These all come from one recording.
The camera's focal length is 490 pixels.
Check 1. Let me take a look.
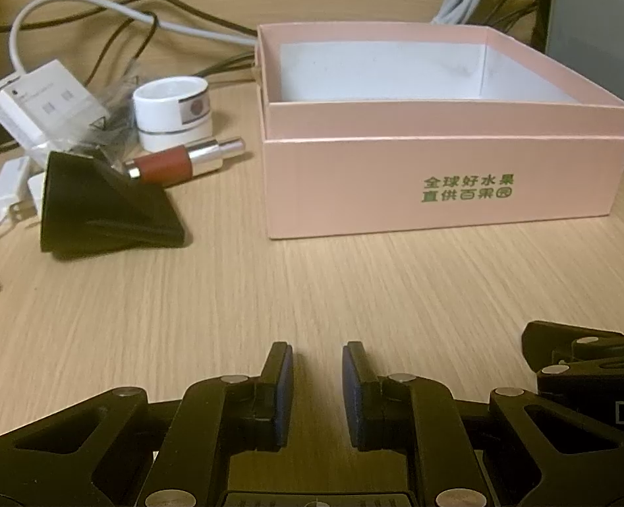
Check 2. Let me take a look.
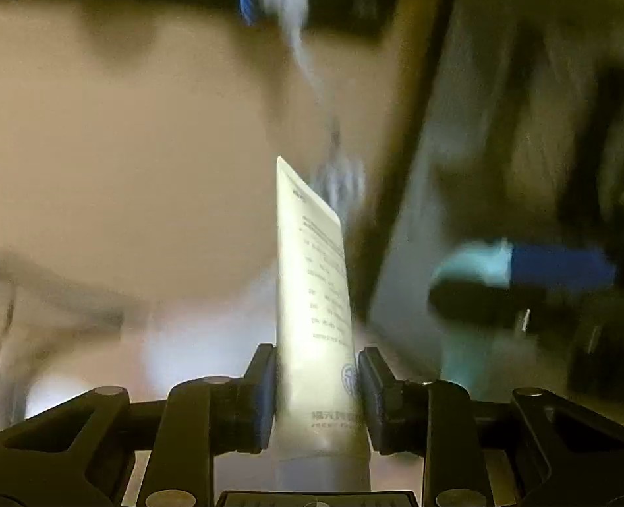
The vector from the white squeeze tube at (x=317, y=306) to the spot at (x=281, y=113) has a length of 33 centimeters.
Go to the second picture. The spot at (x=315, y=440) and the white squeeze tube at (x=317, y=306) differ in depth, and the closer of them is the spot at (x=315, y=440).
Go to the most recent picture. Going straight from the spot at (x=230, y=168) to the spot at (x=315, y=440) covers 35 centimeters.
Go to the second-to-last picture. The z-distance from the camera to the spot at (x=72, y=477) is 6 centimeters.
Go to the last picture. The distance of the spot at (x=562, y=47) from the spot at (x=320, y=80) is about 23 centimeters.
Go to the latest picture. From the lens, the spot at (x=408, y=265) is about 45 centimeters away.
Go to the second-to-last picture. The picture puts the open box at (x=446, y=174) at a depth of 23 centimeters.
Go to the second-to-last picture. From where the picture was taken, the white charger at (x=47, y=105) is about 29 centimeters away.
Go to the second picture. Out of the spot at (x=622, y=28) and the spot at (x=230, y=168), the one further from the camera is the spot at (x=230, y=168).
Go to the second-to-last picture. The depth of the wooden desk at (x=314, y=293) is 21 centimeters.
